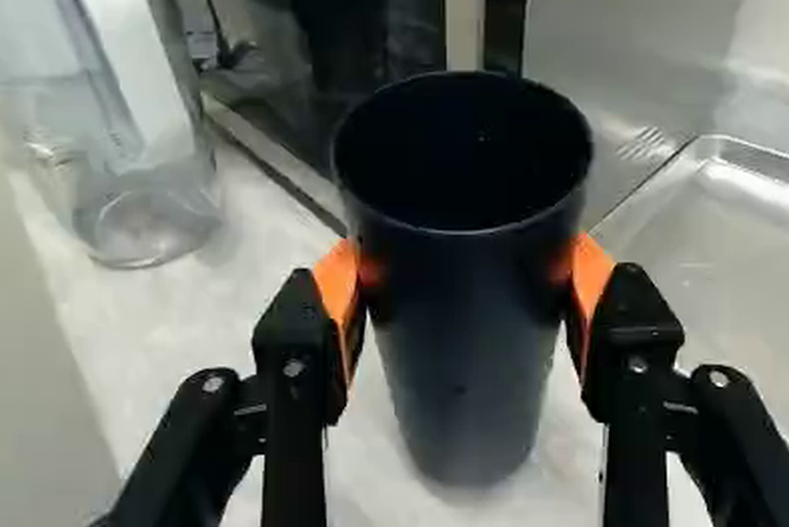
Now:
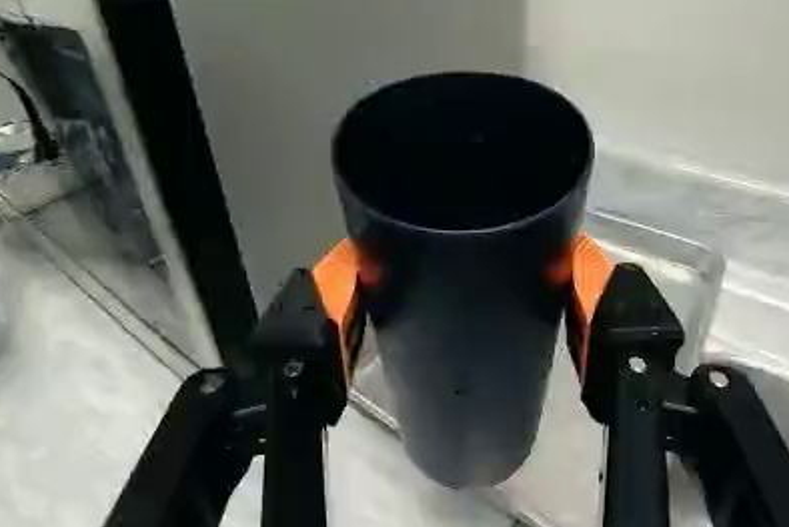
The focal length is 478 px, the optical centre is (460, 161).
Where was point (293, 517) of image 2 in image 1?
on the gripper
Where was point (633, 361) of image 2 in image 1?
on the gripper
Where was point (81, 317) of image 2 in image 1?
[280, 208]
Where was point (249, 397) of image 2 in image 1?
on the gripper
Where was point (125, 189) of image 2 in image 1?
[421, 54]
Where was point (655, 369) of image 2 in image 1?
on the gripper
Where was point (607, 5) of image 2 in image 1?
out of view
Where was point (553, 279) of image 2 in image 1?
on the gripper
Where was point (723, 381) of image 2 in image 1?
on the gripper
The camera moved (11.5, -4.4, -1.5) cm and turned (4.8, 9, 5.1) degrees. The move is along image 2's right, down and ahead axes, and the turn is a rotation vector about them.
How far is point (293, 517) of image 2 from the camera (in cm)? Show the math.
Same point in image 1: it moves with the camera, so can't triangulate
Estimated depth ≈ 9.0 cm
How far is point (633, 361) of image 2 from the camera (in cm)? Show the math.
Same point in image 1: it moves with the camera, so can't triangulate
Estimated depth ≈ 12.1 cm
